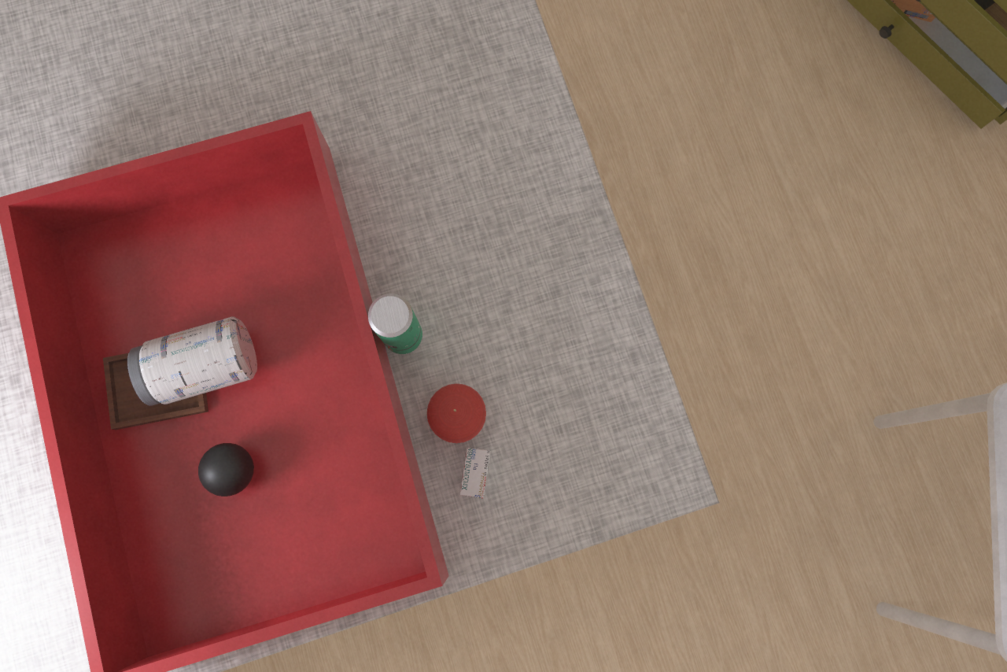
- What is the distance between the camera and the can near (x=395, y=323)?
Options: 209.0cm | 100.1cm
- 100.1cm
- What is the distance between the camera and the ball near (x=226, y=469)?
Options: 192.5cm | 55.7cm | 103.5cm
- 103.5cm
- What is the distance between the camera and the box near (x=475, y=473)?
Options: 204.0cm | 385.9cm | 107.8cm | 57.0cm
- 107.8cm
